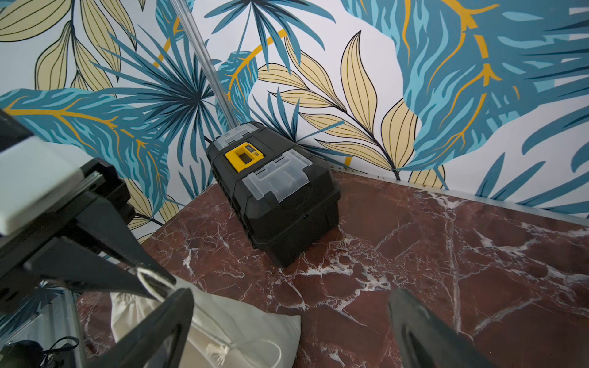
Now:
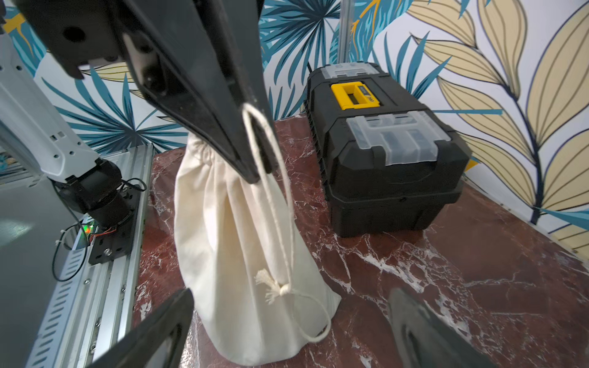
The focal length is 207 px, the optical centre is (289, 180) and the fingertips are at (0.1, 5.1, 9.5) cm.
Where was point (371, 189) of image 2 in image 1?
[280, 223]
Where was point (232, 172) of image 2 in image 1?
[149, 299]
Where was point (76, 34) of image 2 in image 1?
out of view
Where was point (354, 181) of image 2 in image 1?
[265, 224]
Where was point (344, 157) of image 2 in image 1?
[249, 212]
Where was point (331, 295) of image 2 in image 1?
[291, 322]
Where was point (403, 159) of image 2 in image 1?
[288, 192]
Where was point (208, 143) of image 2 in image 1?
[125, 292]
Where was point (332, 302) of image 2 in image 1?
[294, 327]
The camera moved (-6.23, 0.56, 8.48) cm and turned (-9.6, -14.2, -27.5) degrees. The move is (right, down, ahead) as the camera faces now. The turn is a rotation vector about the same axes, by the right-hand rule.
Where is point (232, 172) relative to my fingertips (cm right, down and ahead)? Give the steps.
Match in image 1: (149, 299)
Lens distortion: small, but non-square pixels can throw off triangulation
Depth by eye ~ 10.6 cm
Right of the camera = (x - centre x) * depth / focal length = (232 - 289) * 10.6 / 207 = -2.9 cm
Down from the camera = (y - centre y) * depth / focal length = (172 - 180) * 10.6 / 207 = -0.4 cm
Offset = (right, down, depth) - fingertips = (-2.9, -0.4, 10.6) - (0.1, 5.1, 9.5) = (-3.0, -5.5, 1.1) cm
Between the fingers? no
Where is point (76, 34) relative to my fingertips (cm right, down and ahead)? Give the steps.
Match in image 1: out of view, so can't triangulate
Depth by eye ~ 8.1 cm
Right of the camera ~ -8.4 cm
Down from the camera ~ -5.4 cm
Offset = (right, down, depth) - fingertips = (-8.4, -5.4, 8.1) - (0.1, 5.1, 9.5) = (-8.5, -10.5, -1.4) cm
Between the fingers? no
